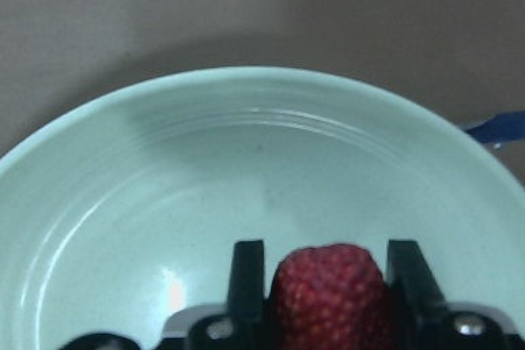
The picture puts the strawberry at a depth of 13 cm.
